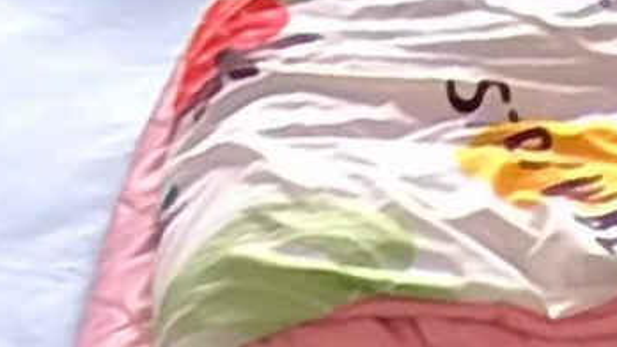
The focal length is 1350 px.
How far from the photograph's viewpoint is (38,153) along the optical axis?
114.8cm

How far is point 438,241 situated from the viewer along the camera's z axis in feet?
2.827

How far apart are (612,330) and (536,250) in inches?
2.72

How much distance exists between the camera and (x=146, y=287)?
37.95 inches

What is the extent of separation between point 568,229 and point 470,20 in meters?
0.312

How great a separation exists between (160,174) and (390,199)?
22.8 cm

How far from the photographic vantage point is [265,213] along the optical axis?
2.884 ft

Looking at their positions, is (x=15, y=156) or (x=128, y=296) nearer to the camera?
(x=128, y=296)

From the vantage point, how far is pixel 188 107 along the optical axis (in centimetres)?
109.6

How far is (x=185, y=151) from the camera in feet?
3.373

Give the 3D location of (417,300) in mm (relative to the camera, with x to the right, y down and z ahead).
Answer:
(66, 77, 826)

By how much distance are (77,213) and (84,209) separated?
1.1 centimetres

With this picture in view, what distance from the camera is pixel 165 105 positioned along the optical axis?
116.0 cm

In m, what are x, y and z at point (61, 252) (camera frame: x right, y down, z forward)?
(-0.187, 0.059, 1.027)

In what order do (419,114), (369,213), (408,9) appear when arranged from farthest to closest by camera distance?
(408,9)
(419,114)
(369,213)

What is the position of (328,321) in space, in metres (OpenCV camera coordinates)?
(0.012, 0.089, 0.822)

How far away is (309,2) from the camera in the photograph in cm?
116.4

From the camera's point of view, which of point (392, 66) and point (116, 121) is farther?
point (116, 121)

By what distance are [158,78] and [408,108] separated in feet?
1.008

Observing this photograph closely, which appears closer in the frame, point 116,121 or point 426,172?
point 426,172

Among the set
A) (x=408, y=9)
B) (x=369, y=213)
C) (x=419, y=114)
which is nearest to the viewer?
(x=369, y=213)

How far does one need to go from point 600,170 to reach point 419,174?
0.129m

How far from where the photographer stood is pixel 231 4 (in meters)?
1.169
